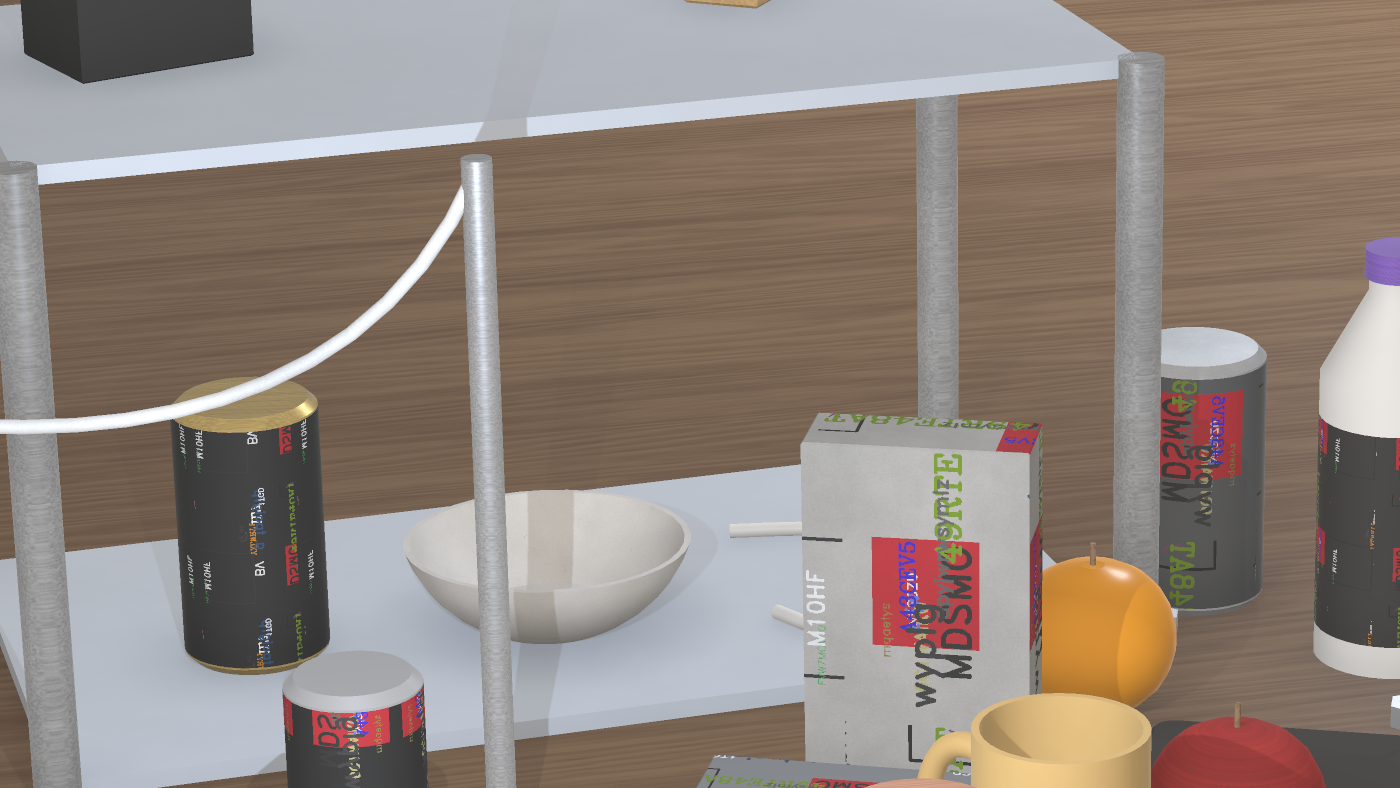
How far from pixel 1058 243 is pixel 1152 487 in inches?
25.66

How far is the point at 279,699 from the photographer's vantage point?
200.2 centimetres

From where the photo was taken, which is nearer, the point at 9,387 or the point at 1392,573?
the point at 9,387

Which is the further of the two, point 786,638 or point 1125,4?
point 1125,4

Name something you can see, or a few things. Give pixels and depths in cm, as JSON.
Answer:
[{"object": "can", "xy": [1211, 469], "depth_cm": 206.6}]

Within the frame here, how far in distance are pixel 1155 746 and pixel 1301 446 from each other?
16.28 inches

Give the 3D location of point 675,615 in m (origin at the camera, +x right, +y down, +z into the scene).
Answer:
(-0.011, 0.102, 2.087)

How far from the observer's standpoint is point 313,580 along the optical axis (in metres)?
2.028

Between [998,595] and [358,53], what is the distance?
38.8 centimetres

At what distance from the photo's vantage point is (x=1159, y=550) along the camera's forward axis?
2.085 meters

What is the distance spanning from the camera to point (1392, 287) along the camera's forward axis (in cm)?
198.0

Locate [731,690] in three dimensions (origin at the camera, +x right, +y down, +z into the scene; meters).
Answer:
(0.014, 0.131, 2.000)

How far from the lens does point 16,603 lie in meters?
2.119

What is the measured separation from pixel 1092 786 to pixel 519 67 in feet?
1.551

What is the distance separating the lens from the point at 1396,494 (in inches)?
78.30

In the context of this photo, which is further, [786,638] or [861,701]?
[786,638]

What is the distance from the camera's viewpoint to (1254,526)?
6.855ft

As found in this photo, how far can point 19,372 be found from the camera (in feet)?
6.070
